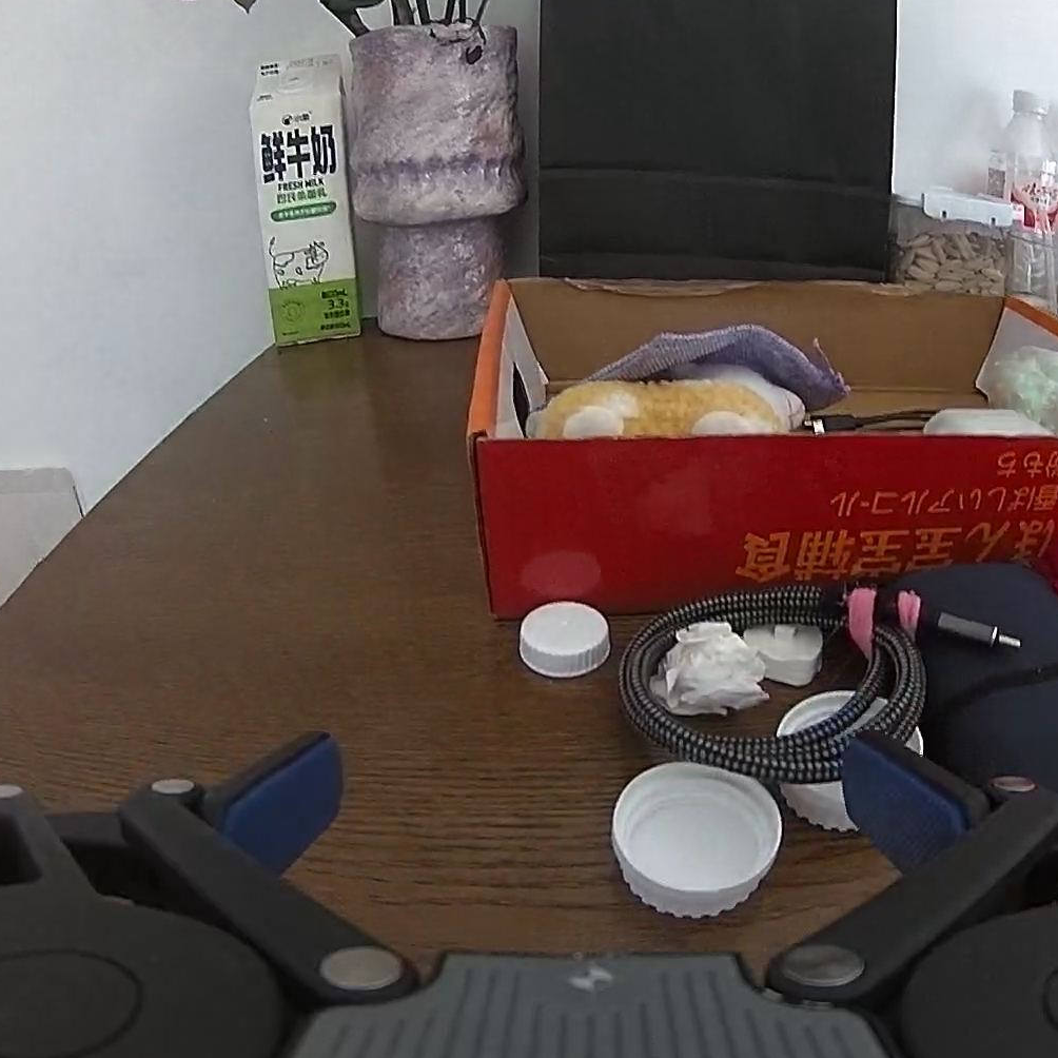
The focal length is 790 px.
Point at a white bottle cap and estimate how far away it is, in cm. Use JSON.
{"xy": [562, 640], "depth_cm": 25.3}
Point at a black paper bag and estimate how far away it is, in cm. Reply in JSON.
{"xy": [714, 131], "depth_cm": 49.1}
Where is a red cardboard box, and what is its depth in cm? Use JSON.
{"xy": [627, 526], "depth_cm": 25.6}
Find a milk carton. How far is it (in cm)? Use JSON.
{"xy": [305, 235], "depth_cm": 54.6}
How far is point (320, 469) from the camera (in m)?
0.388
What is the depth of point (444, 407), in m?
0.459
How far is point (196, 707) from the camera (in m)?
0.236
